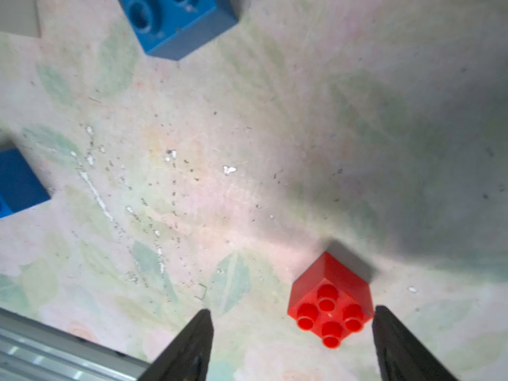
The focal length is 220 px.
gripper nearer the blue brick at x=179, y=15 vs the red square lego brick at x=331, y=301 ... red square lego brick
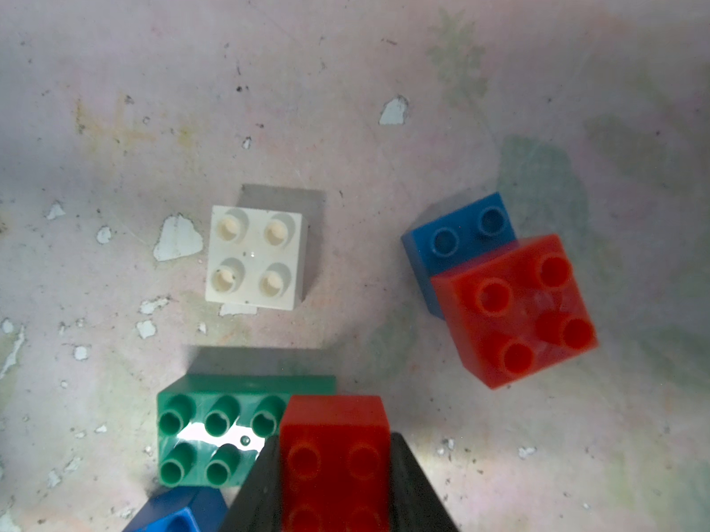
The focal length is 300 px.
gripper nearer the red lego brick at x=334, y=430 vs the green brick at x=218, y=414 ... red lego brick
